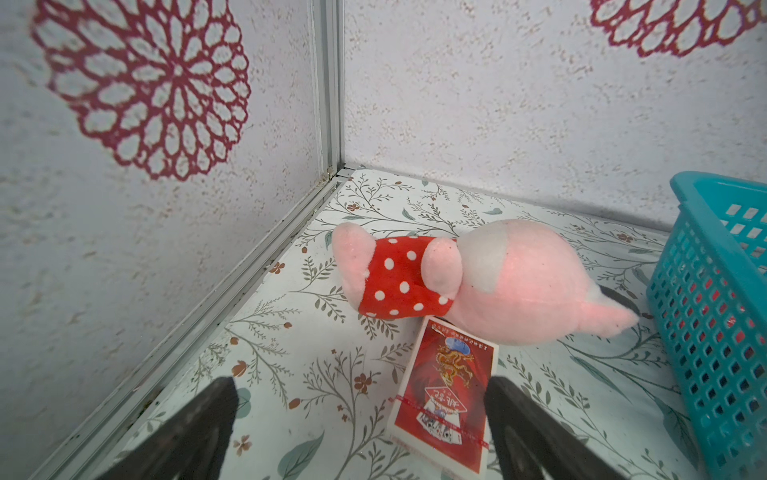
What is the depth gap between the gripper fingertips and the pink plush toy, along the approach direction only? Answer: 7.7 centimetres
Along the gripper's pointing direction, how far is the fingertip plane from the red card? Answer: 4.1 centimetres
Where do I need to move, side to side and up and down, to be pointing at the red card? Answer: right 5.1 centimetres, down 8.7 centimetres
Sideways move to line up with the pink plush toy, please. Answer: right 9.2 centimetres
